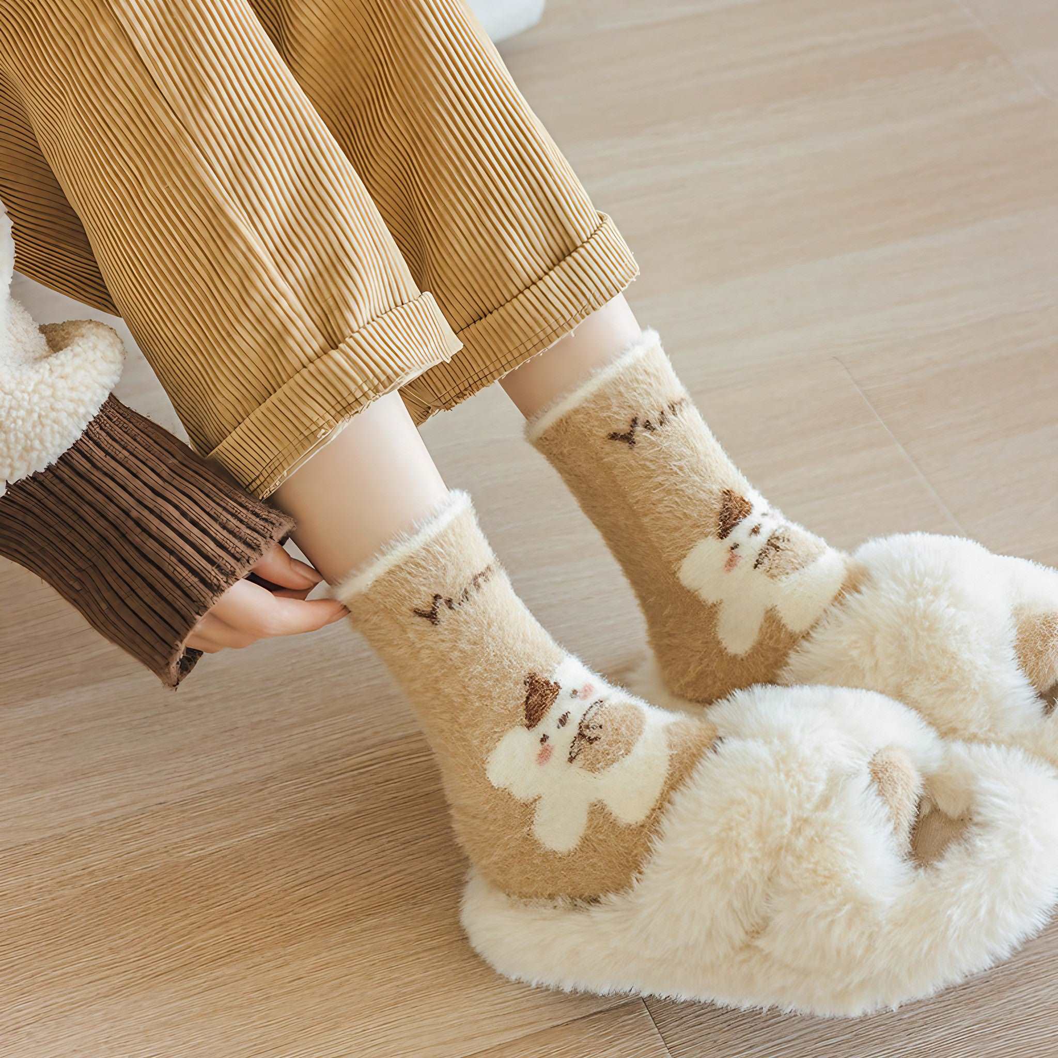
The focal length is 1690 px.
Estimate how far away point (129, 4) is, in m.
0.83
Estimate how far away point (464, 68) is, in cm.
93.0
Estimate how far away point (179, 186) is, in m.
0.84
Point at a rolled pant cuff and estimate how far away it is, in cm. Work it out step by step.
Location: (335, 392)
Edges: (229, 471), (440, 312)
Size in the image = sqrt((440 - 229)^2 + (471 - 312)^2) = 264 px
Real size: about 13.3 cm
Distance = focal length * real size / size in the image = 1690 * 13.3 / 264 = 85.1 cm
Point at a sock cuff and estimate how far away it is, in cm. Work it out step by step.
Location: (403, 546)
Edges: (333, 598), (469, 496)
Size in the image = sqrt((469 - 333)^2 + (598 - 496)^2) = 170 px
Real size: about 9.0 cm
Distance = focal length * real size / size in the image = 1690 * 9.0 / 170 = 89.5 cm
